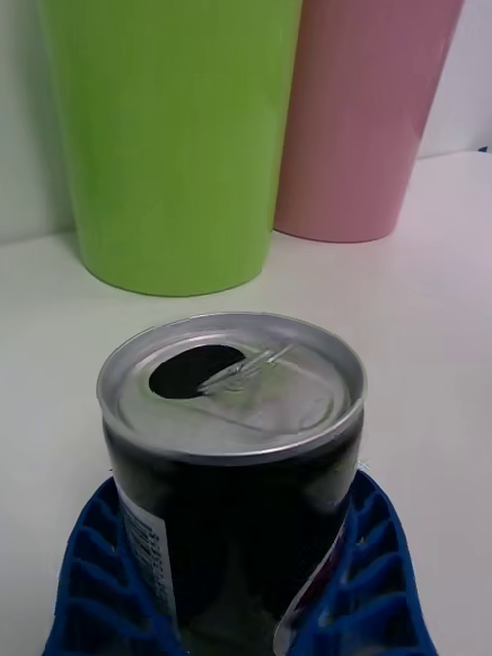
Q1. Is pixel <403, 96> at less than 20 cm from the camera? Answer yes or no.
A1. No

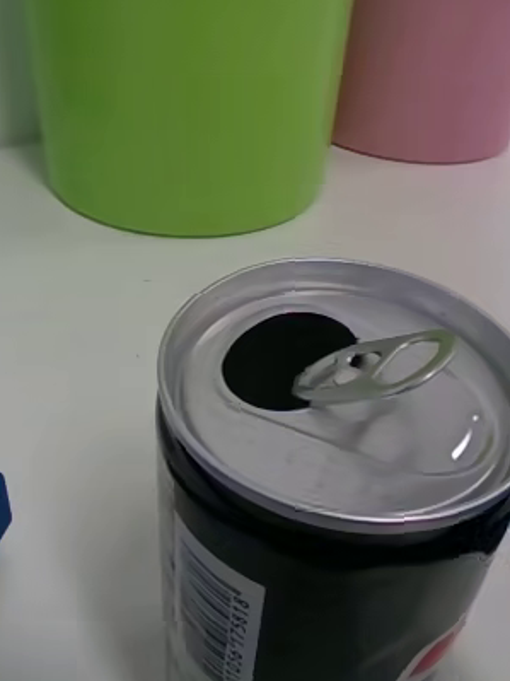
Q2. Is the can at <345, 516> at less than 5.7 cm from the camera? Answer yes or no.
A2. No

